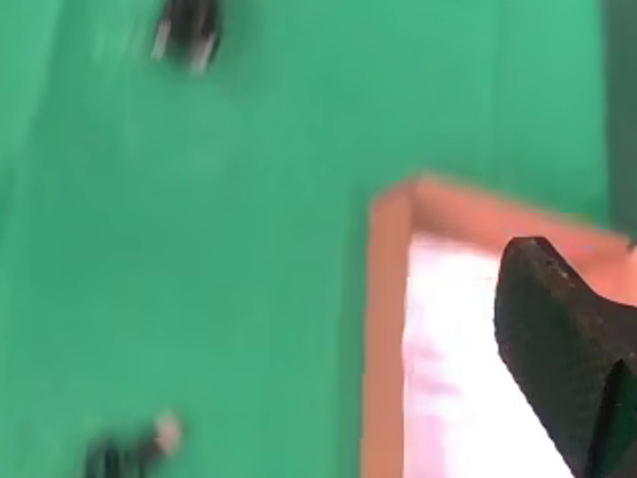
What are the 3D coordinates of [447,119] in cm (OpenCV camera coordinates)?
(8.6, -8.4, 63.6)

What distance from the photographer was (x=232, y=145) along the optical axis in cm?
53.9

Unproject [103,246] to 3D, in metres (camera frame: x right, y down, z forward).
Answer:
(-0.120, 0.004, 0.474)

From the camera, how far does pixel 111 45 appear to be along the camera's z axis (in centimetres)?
51.6

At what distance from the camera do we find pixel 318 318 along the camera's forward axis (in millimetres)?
535

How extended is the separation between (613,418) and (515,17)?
62.8 centimetres

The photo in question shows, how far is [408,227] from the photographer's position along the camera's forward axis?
577mm

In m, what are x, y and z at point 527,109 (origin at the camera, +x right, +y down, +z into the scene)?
(0.150, -0.096, 0.682)

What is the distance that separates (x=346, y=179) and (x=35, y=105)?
0.206 metres

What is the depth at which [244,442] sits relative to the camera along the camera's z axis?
1.583ft

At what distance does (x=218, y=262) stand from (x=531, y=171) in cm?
26.6

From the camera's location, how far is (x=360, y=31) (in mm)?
624

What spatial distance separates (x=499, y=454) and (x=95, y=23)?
36.2cm

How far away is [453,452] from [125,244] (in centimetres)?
23.5

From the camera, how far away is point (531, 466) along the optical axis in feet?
1.896

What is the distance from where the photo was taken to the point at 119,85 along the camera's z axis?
0.511 meters

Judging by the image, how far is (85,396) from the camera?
0.443 metres

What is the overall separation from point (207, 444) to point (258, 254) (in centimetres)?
11.8
